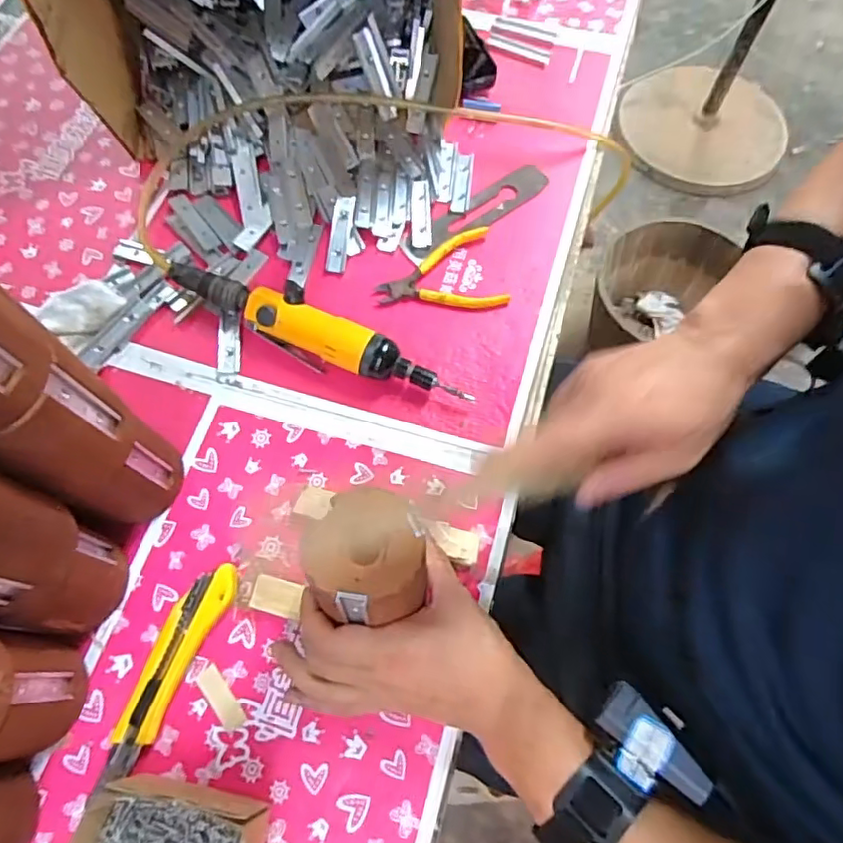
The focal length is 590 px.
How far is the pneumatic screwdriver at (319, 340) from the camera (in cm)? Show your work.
Opposite edges: (168, 276), (469, 394)
Real size across the view ≈ 28.9 cm
Size in the image = √((469 − 168)² + (394 − 276)²) = 323 px
Depth = focal length × real size ÷ size in the image = 590 × 28.9 ÷ 323 = 52.8 cm
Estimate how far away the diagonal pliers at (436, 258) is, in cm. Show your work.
Opposite edges: (376, 290), (510, 298)
Real size across the view ≈ 13.0 cm
Size in the image = √((510 − 376)² + (298 − 290)²) = 134 px
Depth = focal length × real size ÷ size in the image = 590 × 13.0 ÷ 134 = 57.2 cm
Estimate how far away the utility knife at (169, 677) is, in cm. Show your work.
Opposite edges: (222, 564), (92, 795)
Real size across the view ≈ 19.5 cm
Size in the image = √((222 − 92)² + (795 − 564)²) = 265 px
Depth = focal length × real size ÷ size in the image = 590 × 19.5 ÷ 265 = 43.4 cm
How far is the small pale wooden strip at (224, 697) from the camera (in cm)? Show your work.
Opposite edges: (203, 669), (239, 729)
Real size across the view ≈ 5.1 cm
Size in the image = √((239 − 203)² + (729 − 669)²) = 70 px
Depth = focal length × real size ÷ size in the image = 590 × 5.1 ÷ 70 = 43.0 cm
